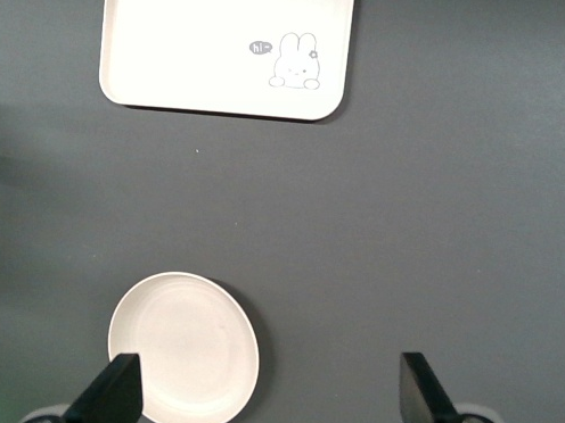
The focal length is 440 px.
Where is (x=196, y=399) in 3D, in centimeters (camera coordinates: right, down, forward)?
(-10.8, 23.7, 55.3)

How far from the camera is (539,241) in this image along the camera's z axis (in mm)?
458

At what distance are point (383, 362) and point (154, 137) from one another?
387mm

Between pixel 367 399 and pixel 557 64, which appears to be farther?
pixel 367 399

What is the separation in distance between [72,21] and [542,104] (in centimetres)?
57.0

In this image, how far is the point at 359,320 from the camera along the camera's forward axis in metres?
0.51

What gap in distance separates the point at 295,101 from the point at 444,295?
27.5cm

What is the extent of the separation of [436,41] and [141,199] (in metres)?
0.39

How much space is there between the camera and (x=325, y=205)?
508mm

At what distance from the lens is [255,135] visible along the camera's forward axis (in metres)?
0.52

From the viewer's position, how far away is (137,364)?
15.6cm

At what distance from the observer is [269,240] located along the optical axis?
527mm

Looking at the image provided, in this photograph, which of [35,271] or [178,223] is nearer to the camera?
[178,223]

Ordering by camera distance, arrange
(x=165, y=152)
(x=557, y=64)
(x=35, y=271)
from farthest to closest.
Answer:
(x=35, y=271), (x=165, y=152), (x=557, y=64)

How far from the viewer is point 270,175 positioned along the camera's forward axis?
521 mm

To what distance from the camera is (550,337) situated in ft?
1.51

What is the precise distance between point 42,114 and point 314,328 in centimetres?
45.1

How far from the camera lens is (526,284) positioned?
18.23 inches

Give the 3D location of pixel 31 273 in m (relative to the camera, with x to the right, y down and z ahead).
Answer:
(-0.346, 0.085, 0.609)

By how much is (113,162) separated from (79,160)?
51mm

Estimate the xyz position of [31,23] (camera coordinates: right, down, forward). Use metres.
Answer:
(-0.331, -0.249, 0.583)

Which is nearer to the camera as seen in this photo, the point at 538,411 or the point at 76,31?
the point at 538,411

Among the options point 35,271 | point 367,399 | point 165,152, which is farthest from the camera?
point 35,271
